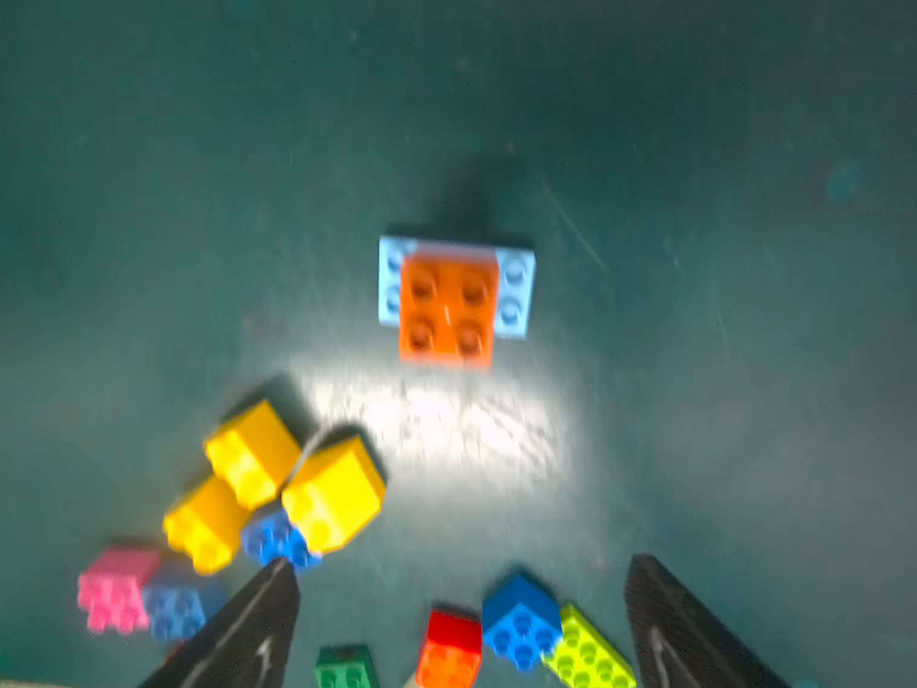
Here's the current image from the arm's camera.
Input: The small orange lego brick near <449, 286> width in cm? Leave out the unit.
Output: 3.3
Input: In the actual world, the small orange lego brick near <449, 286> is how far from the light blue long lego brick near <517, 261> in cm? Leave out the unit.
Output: 4.3
